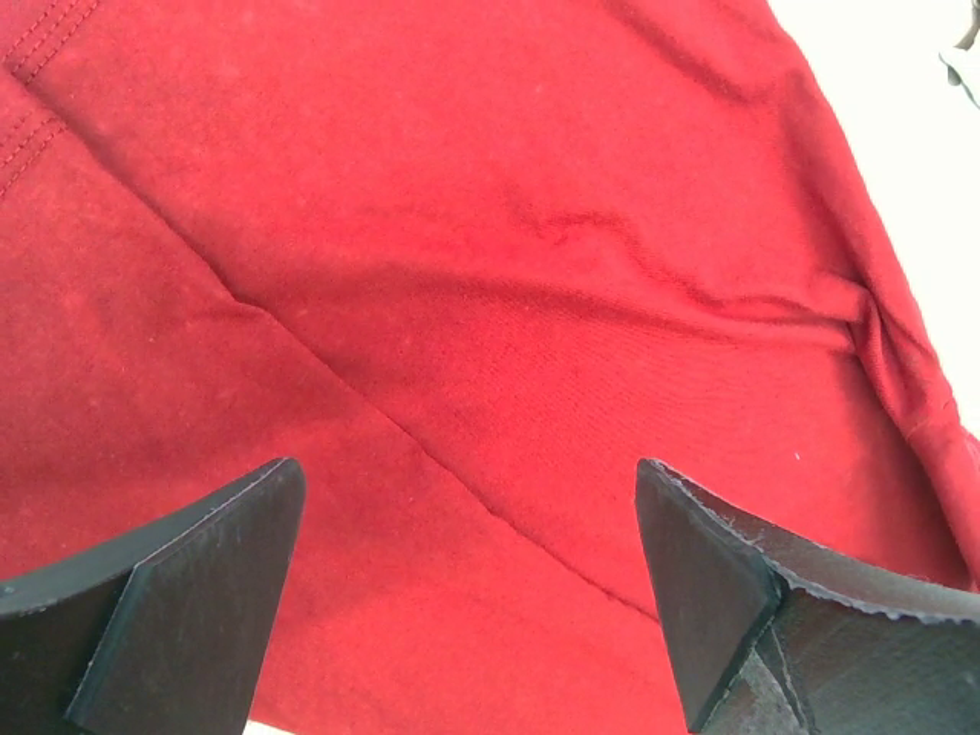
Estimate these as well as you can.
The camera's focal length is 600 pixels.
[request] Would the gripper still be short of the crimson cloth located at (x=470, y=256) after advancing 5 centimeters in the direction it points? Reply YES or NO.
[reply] YES
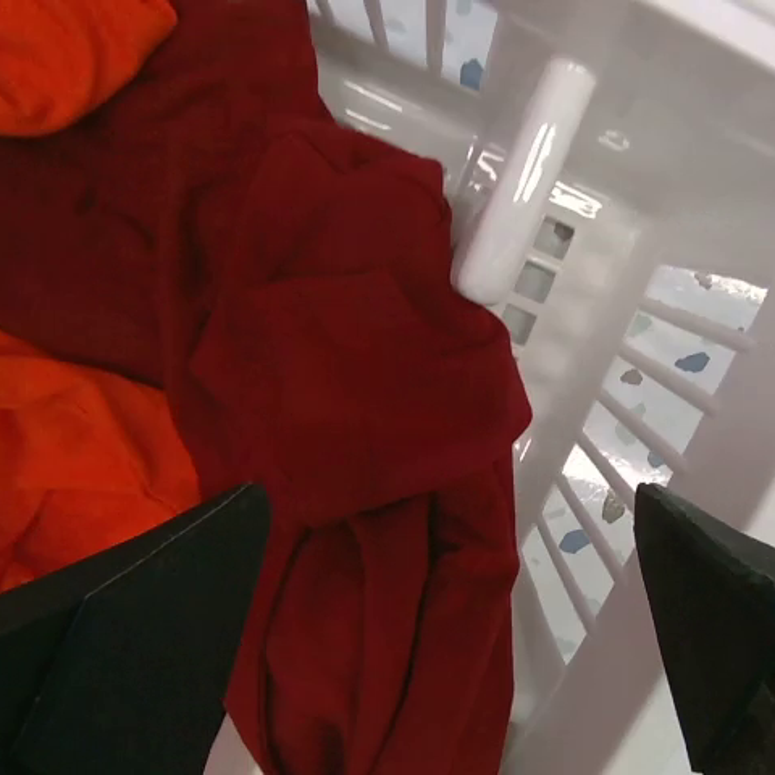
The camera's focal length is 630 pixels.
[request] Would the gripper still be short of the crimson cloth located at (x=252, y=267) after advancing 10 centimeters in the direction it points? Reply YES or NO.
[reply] NO
